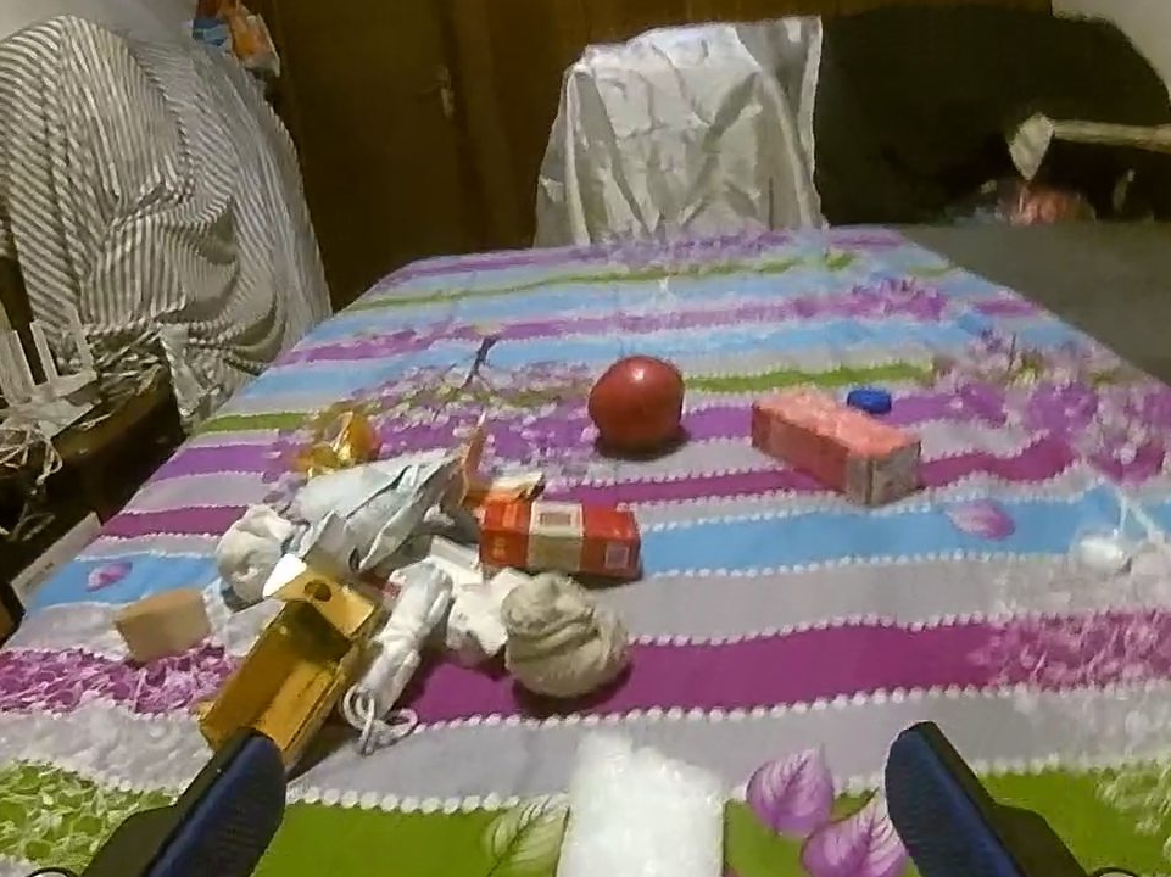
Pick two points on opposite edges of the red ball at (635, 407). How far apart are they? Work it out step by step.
Physical span ~ 7.3 cm
Edge pixels: (586, 407), (684, 407)
Span in pixels = 684 - 586 = 98 px
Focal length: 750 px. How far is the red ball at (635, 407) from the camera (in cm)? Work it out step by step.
Distance from the camera = focal length * physical span / span in pixels = 750 * 7.3 / 98 = 55.9 cm
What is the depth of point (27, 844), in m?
0.255
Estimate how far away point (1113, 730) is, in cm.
25.9
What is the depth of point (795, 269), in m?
1.010
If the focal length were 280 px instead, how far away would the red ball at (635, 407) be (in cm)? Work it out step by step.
Distance from the camera = focal length * physical span / span in pixels = 280 * 7.3 / 98 = 20.9 cm
